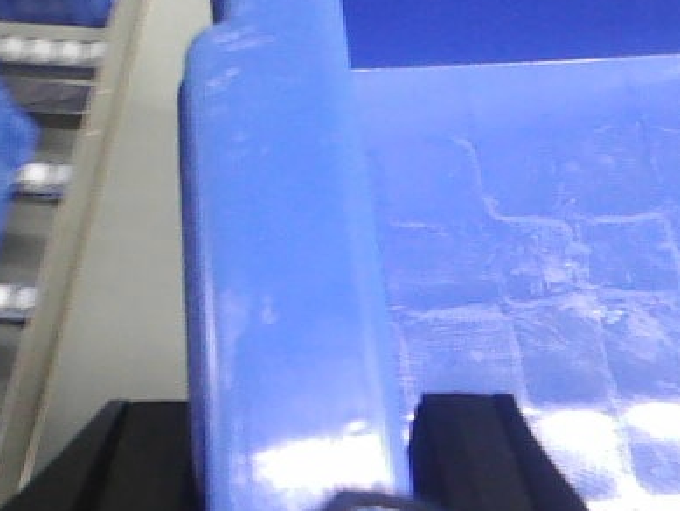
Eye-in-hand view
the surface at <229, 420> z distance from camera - 0.09 m.
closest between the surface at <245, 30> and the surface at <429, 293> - The surface at <245, 30>.
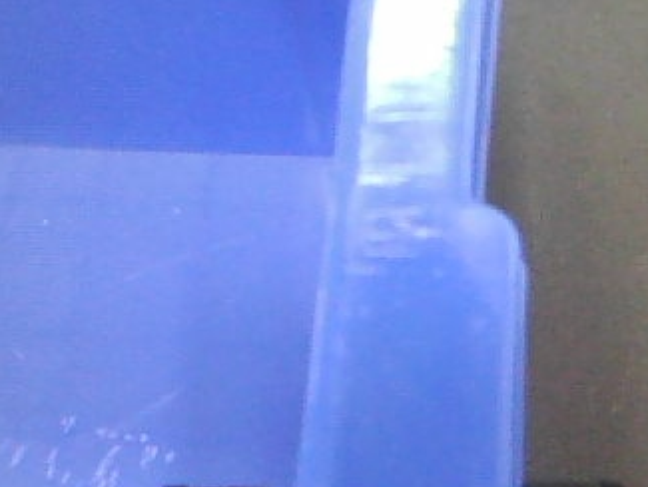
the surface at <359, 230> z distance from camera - 0.10 m.
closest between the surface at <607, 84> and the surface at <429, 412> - The surface at <429, 412>.
